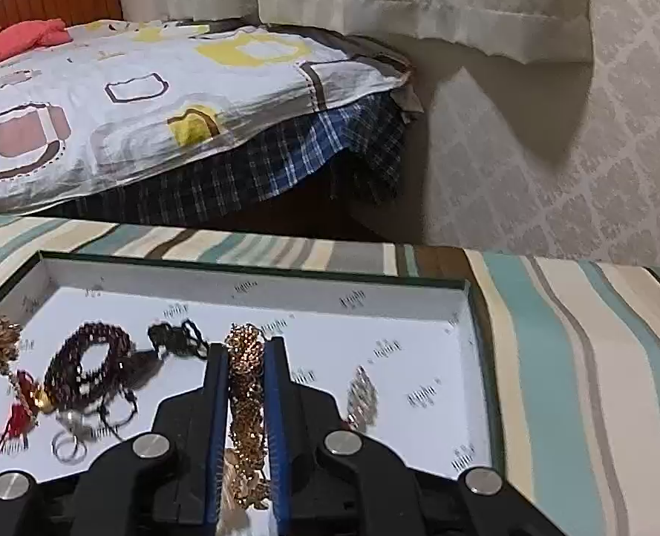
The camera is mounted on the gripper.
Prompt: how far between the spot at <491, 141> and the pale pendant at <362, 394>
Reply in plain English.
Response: approx 68.2 cm

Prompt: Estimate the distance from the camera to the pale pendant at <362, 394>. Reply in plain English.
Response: Depth: 25.6 cm.

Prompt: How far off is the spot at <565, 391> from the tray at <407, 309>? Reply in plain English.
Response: Roughly 12.2 cm.

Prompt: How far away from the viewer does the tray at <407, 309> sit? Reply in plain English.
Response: Close to 30.1 cm.

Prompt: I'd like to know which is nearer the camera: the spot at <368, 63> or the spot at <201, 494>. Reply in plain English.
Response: The spot at <201, 494> is closest.

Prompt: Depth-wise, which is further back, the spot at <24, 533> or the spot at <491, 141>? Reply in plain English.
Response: The farther one is the spot at <491, 141>.

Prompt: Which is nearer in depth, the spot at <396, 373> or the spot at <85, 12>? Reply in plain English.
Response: The spot at <396, 373> is nearer.

